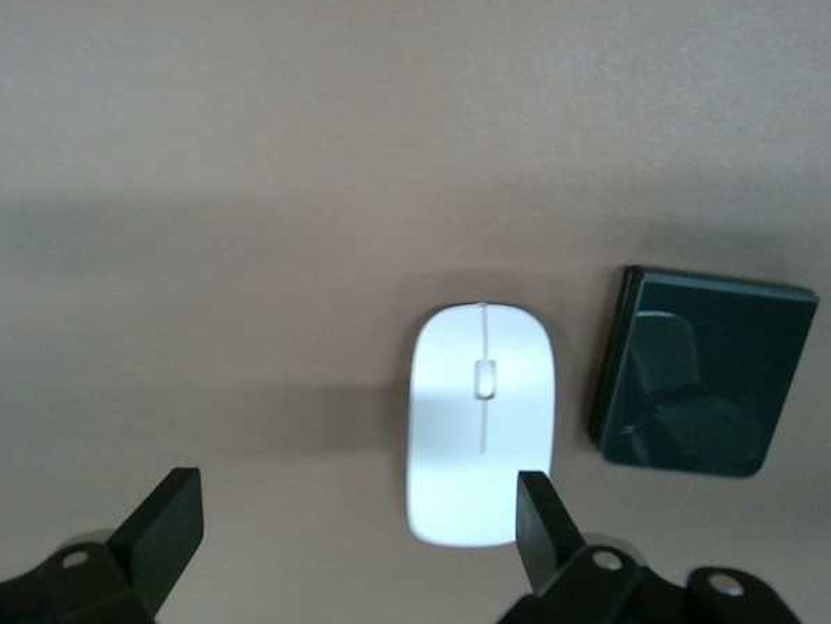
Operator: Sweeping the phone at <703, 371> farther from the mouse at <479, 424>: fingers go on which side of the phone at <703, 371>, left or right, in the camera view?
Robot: left
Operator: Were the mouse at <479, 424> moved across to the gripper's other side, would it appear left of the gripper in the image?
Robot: yes
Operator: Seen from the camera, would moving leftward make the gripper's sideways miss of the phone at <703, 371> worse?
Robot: yes
